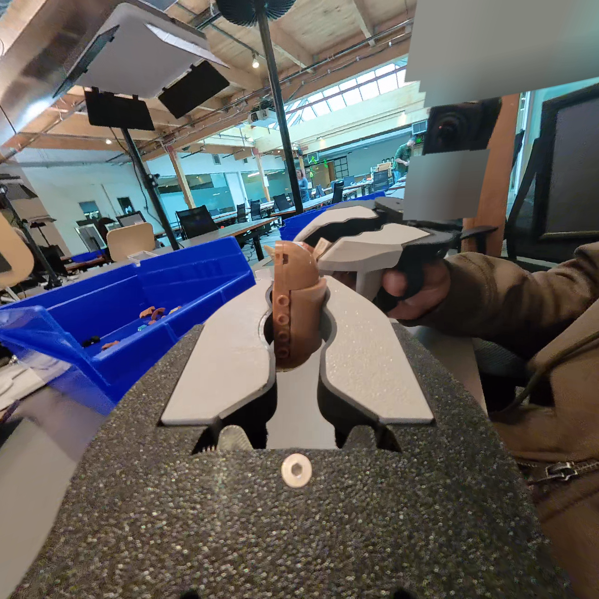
Judging by eye, the brown toy-brick model seen at (x=293, y=311) is 105 millimeters from the camera.
Between the spot at pixel (x=57, y=26) and the spot at pixel (x=264, y=301), the one more in the foreground is the spot at pixel (x=264, y=301).
The spot at pixel (x=38, y=433) sits 285 millimeters from the camera.
The Euclidean distance from the spot at pixel (x=264, y=301) to the brown toy-brick model seen at (x=293, y=311) measures 13 millimeters.
